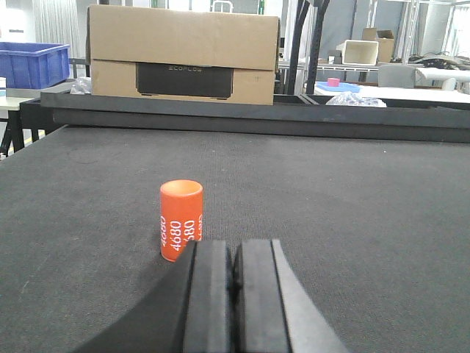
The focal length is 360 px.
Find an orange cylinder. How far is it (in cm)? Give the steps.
Pixel: (181, 218)
Edges: (160, 220), (202, 220)
Size in pixels = 202 - 160 = 42 px
True size ≈ 4.4 cm
Depth = focal length × true size / size in pixels = 360 × 4.4 / 42 = 37.7 cm
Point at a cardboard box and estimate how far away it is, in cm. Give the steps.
Pixel: (183, 55)
Edges: (87, 49), (277, 60)
Size in pixels = √((277 - 87)² + (60 - 49)²) = 190 px
True size ≈ 46.3 cm
Depth = focal length × true size / size in pixels = 360 × 46.3 / 190 = 87.7 cm
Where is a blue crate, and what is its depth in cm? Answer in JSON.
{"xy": [33, 64], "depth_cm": 130.7}
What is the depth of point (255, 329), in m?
0.074
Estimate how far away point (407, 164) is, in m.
0.752
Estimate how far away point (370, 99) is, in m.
1.581
